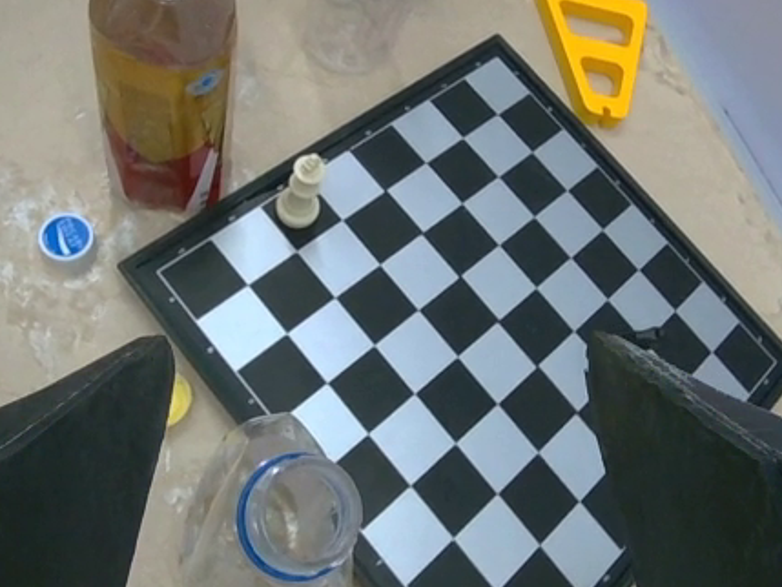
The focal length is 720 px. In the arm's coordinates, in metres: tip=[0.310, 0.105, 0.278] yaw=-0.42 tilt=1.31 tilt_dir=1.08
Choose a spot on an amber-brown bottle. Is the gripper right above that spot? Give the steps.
Amber-brown bottle: pixel (161, 13)
Going straight down, the gripper lands at: (255, 495)
Offset right in the image ≈ -0.066 m
Offset up in the image ≈ 0.171 m
Image right, in the arm's axes = (cos(yaw), sin(yaw)) = (cos(-0.42), sin(-0.42)) = (0.913, -0.408)
Image up, in the arm's axes = (-sin(yaw), cos(yaw)) = (0.408, 0.913)
Move = offset right × image right + offset up × image up = -0.066 × (0.913, -0.408) + 0.171 × (0.408, 0.913) = (0.010, 0.183) m
Target = tip + move = (0.310, 0.105) + (0.010, 0.183) = (0.320, 0.288) m
Distance to move = √(0.010² + 0.183²) = 0.183 m
Lined up (within 0.02 m)? 0.183 ≥ 0.02, so no
